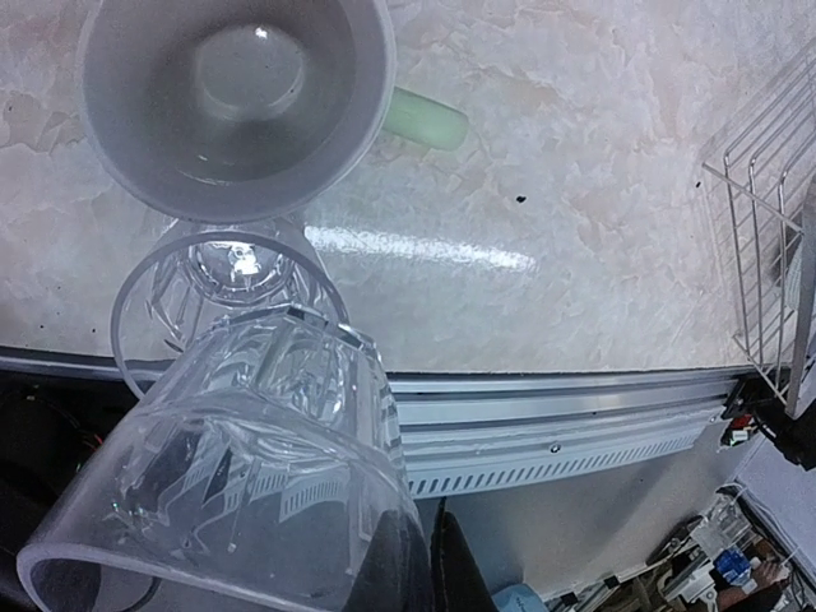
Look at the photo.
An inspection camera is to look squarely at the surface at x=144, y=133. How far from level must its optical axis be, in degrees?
4°.
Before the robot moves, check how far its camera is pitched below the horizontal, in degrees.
56°.
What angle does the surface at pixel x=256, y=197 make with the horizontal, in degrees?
84°.
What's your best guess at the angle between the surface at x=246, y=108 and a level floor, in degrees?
7°.
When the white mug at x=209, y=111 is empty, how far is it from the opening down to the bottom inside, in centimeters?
10.1 cm.
